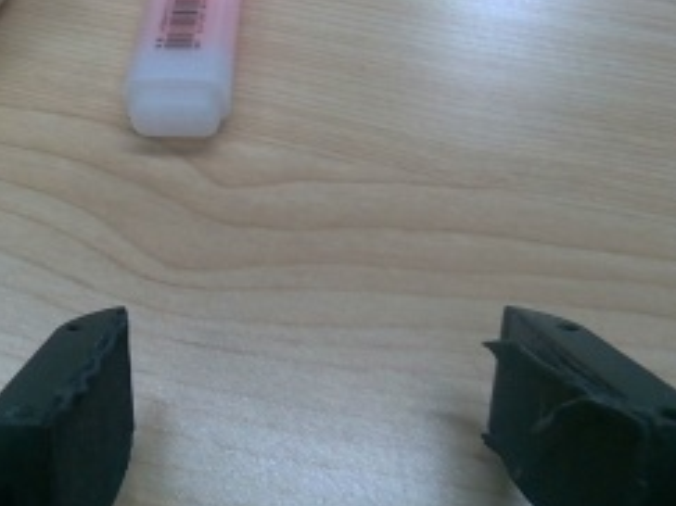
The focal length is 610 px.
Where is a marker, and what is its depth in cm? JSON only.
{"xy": [182, 65], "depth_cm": 14.1}
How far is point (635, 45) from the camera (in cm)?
16.5
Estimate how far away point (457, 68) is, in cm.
16.1
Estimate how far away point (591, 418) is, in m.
0.07
